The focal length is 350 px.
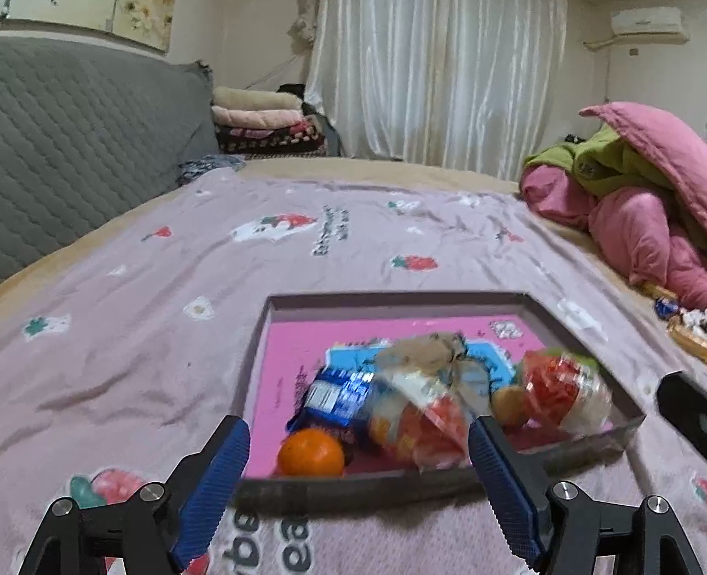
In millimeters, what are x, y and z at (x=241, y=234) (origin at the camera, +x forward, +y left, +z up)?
(571, 192, 93)

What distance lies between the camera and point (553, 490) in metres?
0.062

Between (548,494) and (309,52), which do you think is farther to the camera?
(309,52)

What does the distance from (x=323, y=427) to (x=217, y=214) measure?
1.925ft

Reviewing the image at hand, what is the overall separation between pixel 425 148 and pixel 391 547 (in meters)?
2.885

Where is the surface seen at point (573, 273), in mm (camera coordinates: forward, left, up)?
(526, -388, 35)

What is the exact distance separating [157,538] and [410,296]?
0.346 meters

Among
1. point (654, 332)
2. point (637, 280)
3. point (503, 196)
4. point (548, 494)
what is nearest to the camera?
point (548, 494)

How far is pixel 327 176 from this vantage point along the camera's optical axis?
1.129m

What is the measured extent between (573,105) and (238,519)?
3634 millimetres

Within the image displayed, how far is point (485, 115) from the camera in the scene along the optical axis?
253.7 cm

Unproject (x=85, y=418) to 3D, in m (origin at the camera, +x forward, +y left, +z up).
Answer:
(0.213, 0.228, -0.101)

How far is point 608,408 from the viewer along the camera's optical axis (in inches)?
6.87

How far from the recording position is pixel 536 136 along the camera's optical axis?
261.4 cm

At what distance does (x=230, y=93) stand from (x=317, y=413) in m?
1.937

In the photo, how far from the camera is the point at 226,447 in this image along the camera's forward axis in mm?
91

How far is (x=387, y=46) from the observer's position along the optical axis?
2264 mm

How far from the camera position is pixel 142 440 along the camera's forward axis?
208mm

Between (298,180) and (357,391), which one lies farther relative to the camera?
(298,180)

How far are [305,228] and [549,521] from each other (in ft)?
1.958

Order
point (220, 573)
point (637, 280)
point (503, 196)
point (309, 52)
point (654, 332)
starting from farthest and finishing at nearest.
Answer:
point (309, 52) > point (503, 196) > point (637, 280) > point (654, 332) > point (220, 573)

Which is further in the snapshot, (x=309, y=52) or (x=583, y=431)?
(x=309, y=52)

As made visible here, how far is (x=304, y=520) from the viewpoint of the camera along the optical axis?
0.539 feet
